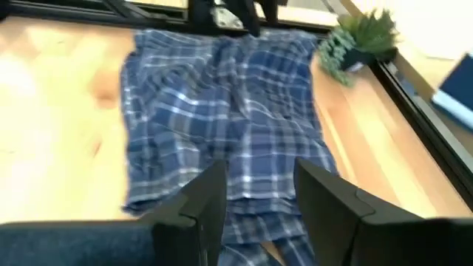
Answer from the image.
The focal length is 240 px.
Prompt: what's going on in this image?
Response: A robot or hand-held gripper is over a pale wood surface with a checked, crumpled piece of fabric laid out on it and some greenery near the top right.

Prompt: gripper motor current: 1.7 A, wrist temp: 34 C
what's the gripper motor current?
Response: 1.7 A

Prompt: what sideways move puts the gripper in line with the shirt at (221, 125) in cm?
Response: 2.7 cm left

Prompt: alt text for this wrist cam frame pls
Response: A blue and white plaid cloth lies on a light wooden surface in front of a dark gripper.

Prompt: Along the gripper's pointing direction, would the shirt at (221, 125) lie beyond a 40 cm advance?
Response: no

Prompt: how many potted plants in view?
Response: There is one small green plant in view.

